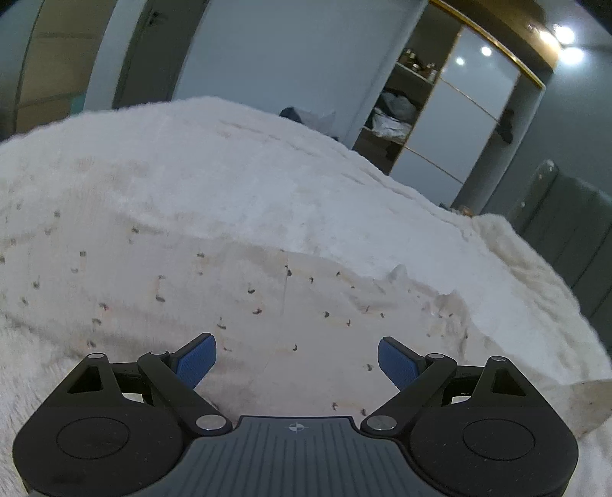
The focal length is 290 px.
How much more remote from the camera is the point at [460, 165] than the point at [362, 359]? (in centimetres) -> 167.1
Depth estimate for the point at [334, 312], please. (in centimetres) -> 32.8
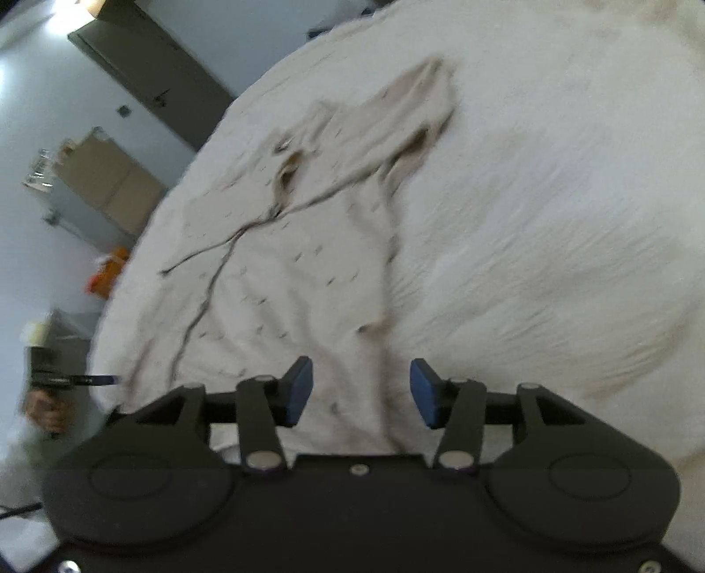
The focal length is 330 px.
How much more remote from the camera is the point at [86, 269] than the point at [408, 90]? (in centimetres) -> 119.8
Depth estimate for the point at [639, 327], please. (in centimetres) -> 11.4
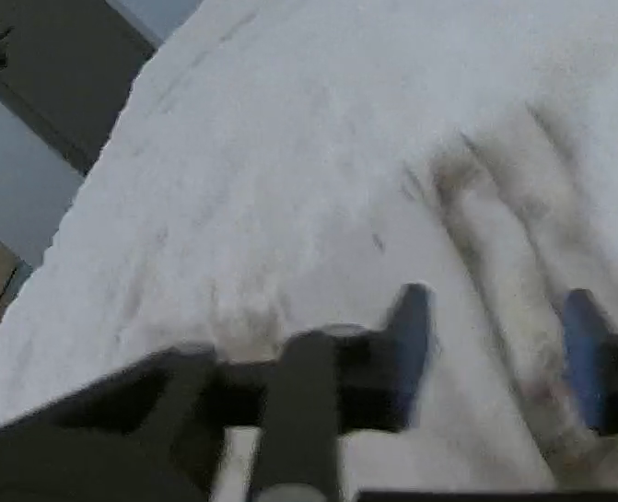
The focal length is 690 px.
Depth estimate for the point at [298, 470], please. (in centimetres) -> 7.1
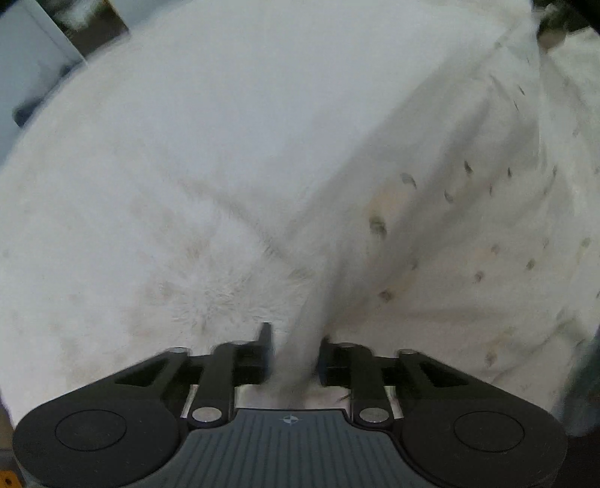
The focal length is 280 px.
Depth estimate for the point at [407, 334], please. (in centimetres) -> 28.2
